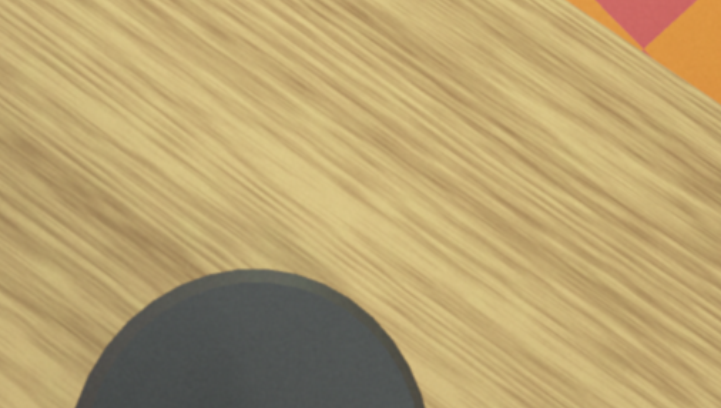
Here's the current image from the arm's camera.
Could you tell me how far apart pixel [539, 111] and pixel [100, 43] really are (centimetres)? 15.2
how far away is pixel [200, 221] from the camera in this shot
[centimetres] 17.7
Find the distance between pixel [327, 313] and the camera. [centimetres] 14.6
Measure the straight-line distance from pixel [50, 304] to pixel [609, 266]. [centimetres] 17.7
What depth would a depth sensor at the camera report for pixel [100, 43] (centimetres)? 18.4
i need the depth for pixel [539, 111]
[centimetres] 22.2
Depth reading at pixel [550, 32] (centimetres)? 23.3
